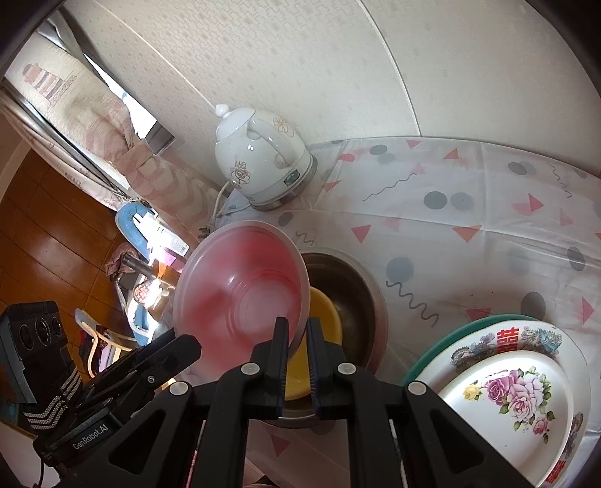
| the point at <165, 246> depth (from camera) | 91.6 centimetres |
| front-most of the point at <249, 395>, the point at <175, 350> | The point at <249, 395> |
| camera depth of the point at <359, 372> | 7.4 centimetres |
| nearer to lens (the point at <194, 316> / the point at <167, 325>) | The point at <194, 316> |
| Distance (the point at <175, 350>, the point at <249, 395>) | 7.8 centimetres |
| distance camera to the point at <278, 73> | 30.1 centimetres |
